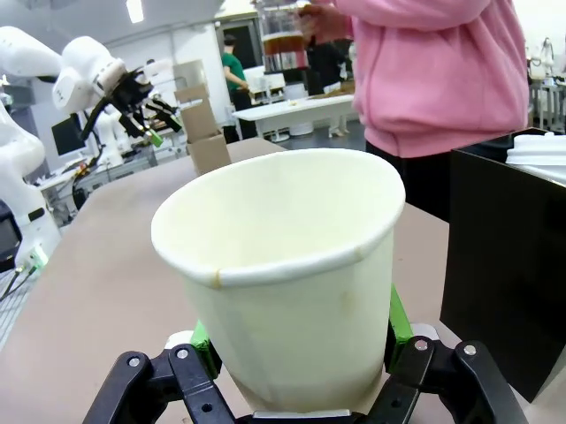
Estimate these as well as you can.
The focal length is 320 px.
Please tell me the depth of pixel (268,338) as seen from the camera. (in cm) Answer: 7.7
closer to camera: pixel (537,90) or pixel (216,19)? Answer: pixel (537,90)
Who is nearer to the camera, pixel (118,185) or pixel (273,121)? Answer: pixel (118,185)
Which sits closer to the camera, pixel (81,71) or pixel (118,201), in this frame? Answer: pixel (81,71)
need distance pixel (537,90) to pixel (118,185)
(in cm) Answer: 481.2
